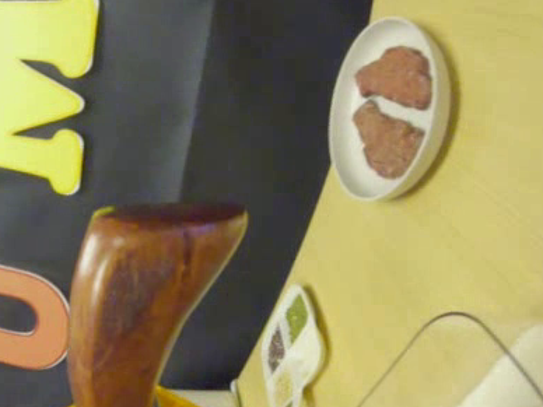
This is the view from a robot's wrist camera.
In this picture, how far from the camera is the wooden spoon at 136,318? 81 millimetres
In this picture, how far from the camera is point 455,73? 403 millimetres
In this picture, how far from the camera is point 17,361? 777 millimetres
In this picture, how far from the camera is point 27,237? 690 millimetres
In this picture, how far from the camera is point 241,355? 827 millimetres
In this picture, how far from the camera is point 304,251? 727 millimetres
